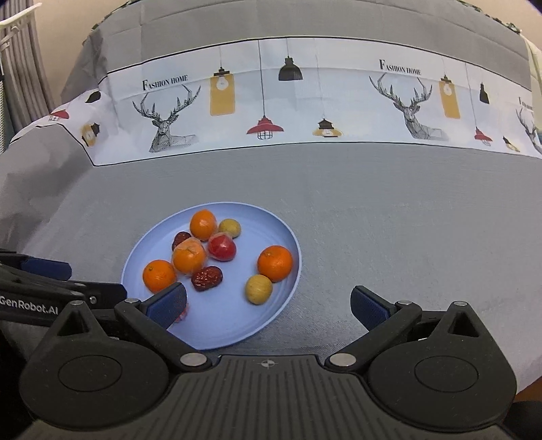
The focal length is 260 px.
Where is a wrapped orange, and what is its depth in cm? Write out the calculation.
Pixel: (190, 259)
Edges: (180, 242), (196, 271)
Apparent span = √((196 - 180)² + (271 - 242)²) = 33 px
Physical span ≈ 3.5 cm
Distance = focal length × physical span / apparent span = 260 × 3.5 / 33 = 27.6 cm
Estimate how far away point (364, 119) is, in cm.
53.2
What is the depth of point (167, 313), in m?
0.109
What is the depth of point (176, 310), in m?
0.119
